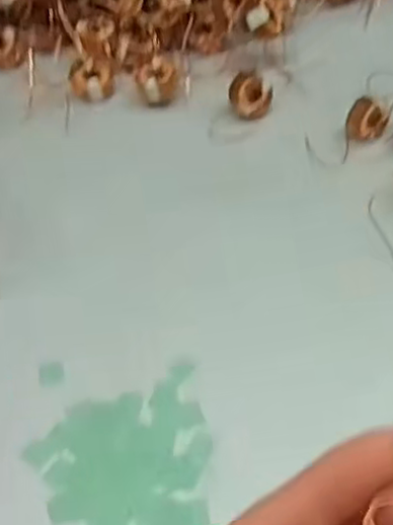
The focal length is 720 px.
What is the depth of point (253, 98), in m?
0.403
